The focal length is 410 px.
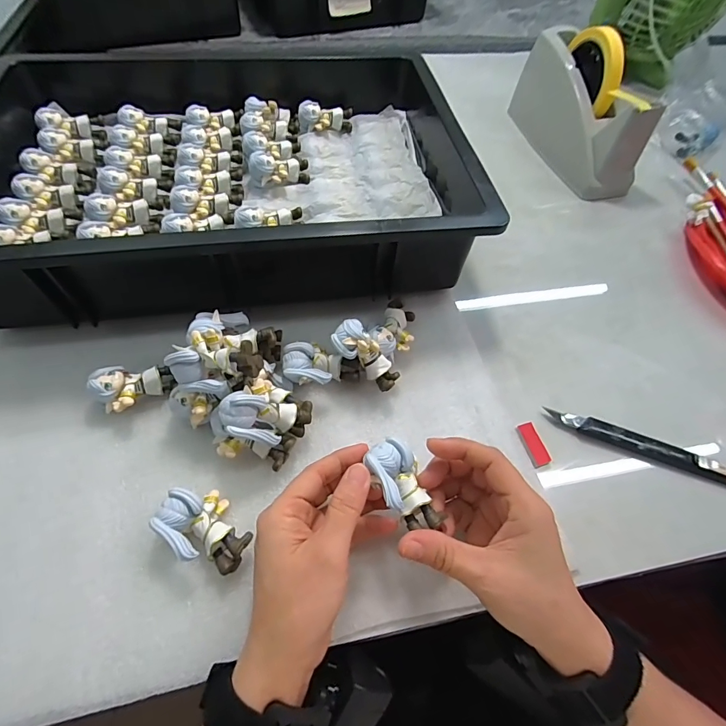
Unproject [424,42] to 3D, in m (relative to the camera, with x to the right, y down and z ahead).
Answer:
(0.107, -0.551, 0.699)

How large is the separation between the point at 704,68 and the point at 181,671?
934 mm

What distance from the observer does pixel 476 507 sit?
27.4cm

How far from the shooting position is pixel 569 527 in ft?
0.954

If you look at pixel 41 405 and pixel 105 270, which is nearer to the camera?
pixel 41 405

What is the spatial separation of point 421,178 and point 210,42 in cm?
49.8

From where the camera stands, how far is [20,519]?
27.5 cm

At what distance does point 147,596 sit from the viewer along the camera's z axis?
256mm

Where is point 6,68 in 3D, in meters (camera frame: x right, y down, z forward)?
(-0.353, -0.291, 0.408)

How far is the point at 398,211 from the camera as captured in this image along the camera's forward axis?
41.8 centimetres

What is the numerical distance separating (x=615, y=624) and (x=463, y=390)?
7.11 inches

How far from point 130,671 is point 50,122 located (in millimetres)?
512

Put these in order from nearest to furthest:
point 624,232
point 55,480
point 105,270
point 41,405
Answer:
point 55,480
point 41,405
point 105,270
point 624,232

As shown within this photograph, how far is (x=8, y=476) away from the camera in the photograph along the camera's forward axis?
0.951ft

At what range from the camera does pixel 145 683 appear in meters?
0.233

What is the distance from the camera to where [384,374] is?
0.334 m

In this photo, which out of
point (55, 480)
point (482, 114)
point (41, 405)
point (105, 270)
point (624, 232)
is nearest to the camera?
point (55, 480)

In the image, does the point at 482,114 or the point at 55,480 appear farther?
the point at 482,114

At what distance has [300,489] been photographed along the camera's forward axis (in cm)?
24.7

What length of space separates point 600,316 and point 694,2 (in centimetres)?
49.0

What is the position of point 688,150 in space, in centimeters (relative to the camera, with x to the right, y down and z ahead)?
(43.9, -28.6, 54.4)

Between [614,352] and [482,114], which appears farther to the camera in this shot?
[482,114]

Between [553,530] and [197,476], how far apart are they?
23.9 cm
